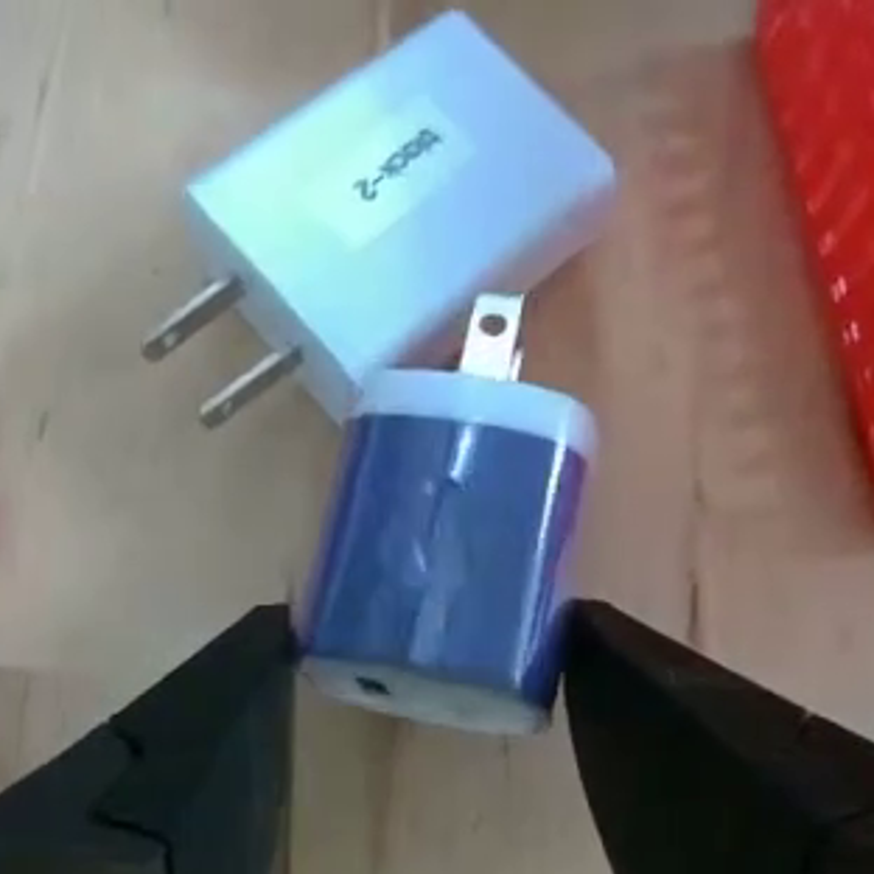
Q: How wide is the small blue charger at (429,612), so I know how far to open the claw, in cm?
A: Approximately 2.6cm.
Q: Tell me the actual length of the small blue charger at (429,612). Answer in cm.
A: Approximately 5.1cm.
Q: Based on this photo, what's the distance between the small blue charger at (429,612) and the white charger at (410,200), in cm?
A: Approximately 5.5cm.
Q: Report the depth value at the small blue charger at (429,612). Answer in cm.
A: Approximately 9.3cm.
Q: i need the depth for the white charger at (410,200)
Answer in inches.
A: Approximately 4.6in.
